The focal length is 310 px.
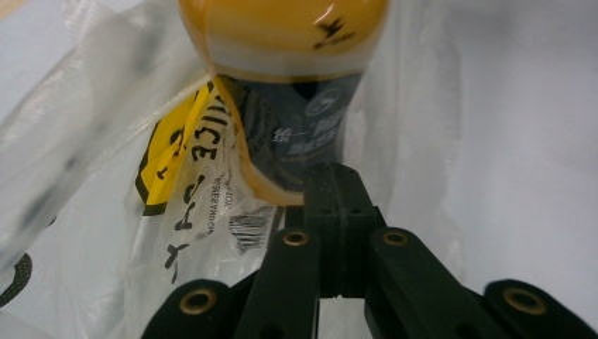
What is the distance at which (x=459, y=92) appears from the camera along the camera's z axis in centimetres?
22.6

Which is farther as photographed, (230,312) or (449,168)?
(449,168)

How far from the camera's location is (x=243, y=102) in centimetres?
10.2

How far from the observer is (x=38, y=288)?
163mm

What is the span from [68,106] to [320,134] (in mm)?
205

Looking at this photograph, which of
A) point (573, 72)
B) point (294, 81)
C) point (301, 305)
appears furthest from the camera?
point (573, 72)

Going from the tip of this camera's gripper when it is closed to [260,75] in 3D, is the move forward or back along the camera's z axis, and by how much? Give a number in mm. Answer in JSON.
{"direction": "back", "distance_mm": 25}

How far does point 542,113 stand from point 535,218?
84mm

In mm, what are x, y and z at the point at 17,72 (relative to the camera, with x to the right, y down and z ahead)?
(-207, -71, 224)

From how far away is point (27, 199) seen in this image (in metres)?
0.18

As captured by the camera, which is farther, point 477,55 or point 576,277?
point 477,55

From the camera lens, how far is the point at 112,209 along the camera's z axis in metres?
0.18

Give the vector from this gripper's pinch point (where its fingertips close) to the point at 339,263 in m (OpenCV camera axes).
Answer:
(0.001, 0.017, -0.033)

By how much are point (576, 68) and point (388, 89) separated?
15.4 centimetres

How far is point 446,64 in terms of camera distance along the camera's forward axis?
23.8 cm

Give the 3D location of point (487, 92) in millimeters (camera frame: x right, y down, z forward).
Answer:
(141, -58, 227)

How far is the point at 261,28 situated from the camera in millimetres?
76

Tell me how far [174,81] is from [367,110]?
0.14 meters

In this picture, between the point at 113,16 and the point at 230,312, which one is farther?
the point at 113,16

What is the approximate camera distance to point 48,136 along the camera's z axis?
0.663ft

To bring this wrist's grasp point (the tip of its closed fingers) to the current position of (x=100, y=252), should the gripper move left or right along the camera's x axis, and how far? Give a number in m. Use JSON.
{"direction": "left", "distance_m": 0.121}

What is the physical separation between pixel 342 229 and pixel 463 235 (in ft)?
0.44

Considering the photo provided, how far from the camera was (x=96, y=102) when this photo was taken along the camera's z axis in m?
0.21

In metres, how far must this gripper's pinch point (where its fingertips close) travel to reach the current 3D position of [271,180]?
0.02

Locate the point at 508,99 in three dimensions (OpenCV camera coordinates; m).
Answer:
(0.155, -0.052, 0.225)

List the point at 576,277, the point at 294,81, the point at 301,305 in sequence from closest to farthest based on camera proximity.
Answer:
1. the point at 301,305
2. the point at 294,81
3. the point at 576,277

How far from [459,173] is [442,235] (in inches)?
1.75
